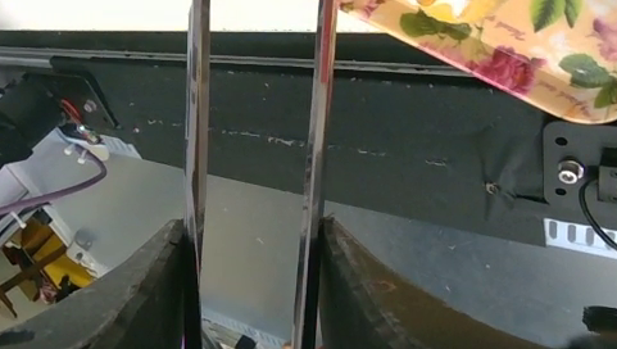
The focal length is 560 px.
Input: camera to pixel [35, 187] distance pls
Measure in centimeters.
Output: About 80.1 cm.
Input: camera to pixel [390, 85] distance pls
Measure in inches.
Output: About 14.2 in.
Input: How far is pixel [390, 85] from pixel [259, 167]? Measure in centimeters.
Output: Somewhere around 17.5 cm.
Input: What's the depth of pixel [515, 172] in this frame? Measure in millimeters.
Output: Maybe 358 mm.
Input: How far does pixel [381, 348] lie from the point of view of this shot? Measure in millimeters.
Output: 71 mm, roughly.
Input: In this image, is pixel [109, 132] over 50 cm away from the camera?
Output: yep
